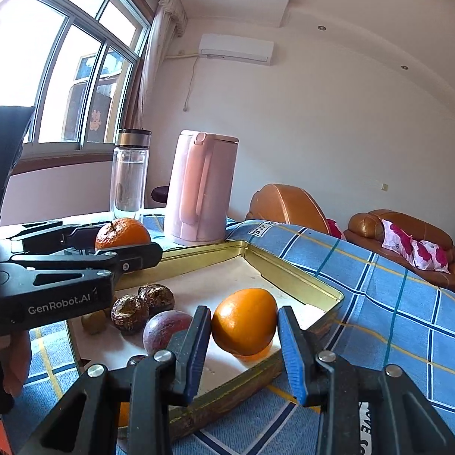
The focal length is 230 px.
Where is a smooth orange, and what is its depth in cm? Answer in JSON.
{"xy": [244, 320], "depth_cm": 11.1}
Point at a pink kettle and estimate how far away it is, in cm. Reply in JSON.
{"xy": [199, 195], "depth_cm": 37.7}
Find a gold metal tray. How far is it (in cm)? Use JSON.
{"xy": [305, 288], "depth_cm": 30.8}
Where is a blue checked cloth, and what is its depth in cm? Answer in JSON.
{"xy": [273, 446], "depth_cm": 12.4}
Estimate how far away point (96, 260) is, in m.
0.109
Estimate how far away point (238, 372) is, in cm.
18.7
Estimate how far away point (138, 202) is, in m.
0.363
